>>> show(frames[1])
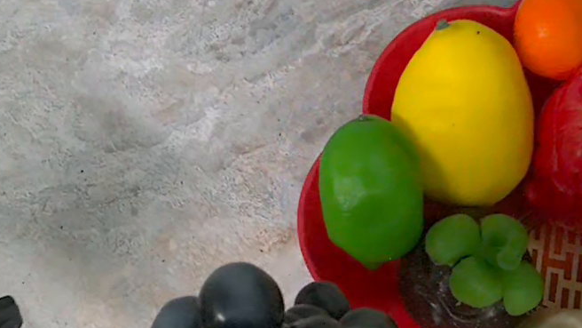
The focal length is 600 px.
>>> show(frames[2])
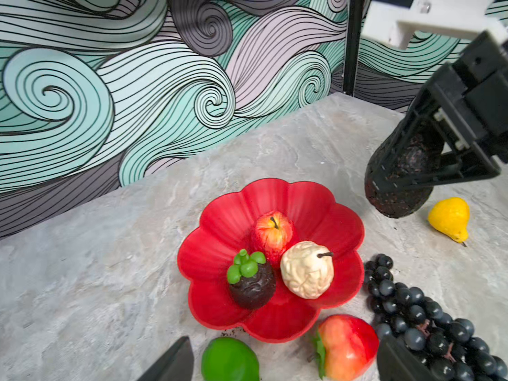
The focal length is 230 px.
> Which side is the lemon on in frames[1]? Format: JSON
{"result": "right"}
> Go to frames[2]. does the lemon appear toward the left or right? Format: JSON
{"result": "right"}
